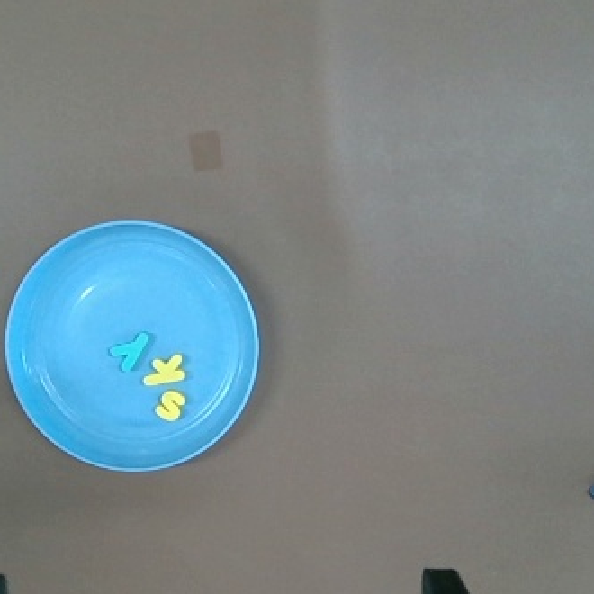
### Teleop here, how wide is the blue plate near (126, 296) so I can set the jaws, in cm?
About 19.7 centimetres, judging by the image.

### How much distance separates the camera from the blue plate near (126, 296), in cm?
About 55.9 centimetres.

